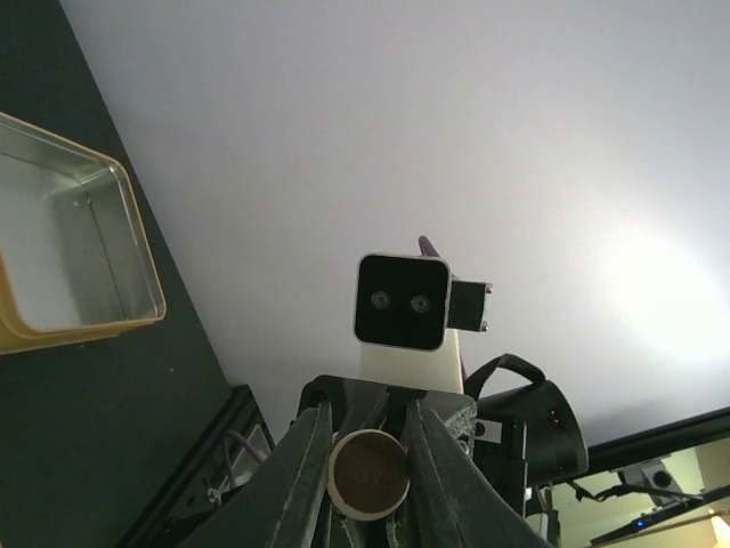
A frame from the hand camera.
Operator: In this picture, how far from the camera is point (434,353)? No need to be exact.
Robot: 210 mm.
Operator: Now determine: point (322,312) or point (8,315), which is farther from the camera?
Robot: Point (322,312).
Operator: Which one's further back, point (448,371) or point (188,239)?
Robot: Point (188,239).
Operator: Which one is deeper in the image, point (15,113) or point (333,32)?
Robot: Point (333,32).
